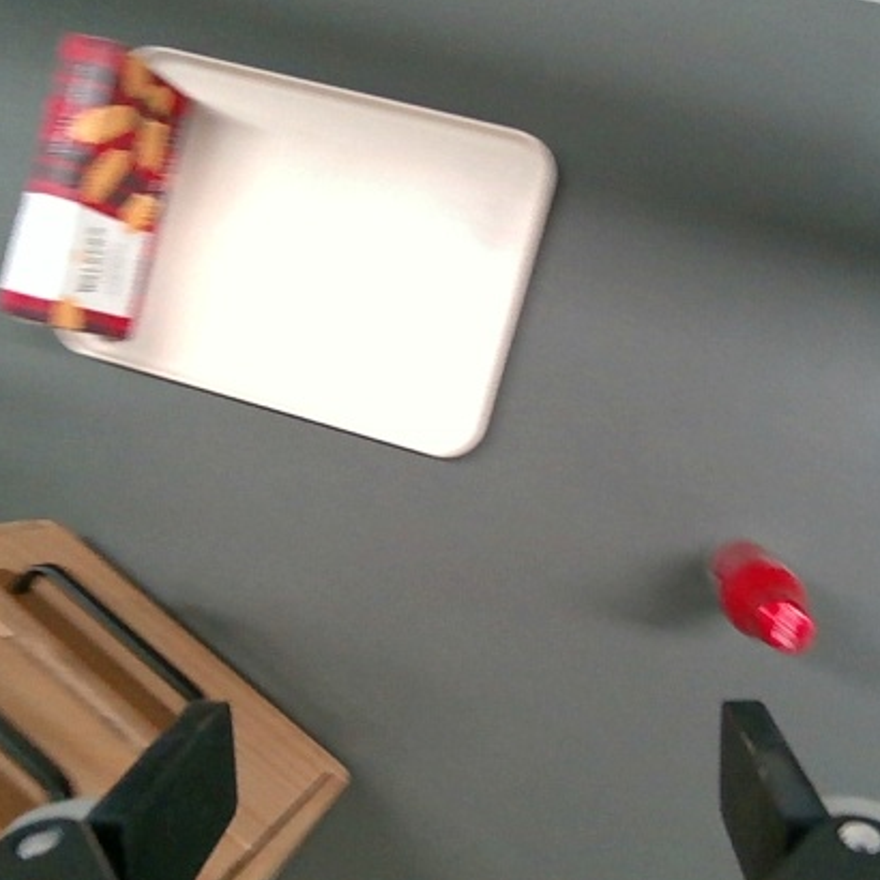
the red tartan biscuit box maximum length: 210 millimetres.
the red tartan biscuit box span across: 107 millimetres.
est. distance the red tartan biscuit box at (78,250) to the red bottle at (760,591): 547 millimetres.
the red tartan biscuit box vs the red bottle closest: The red bottle.
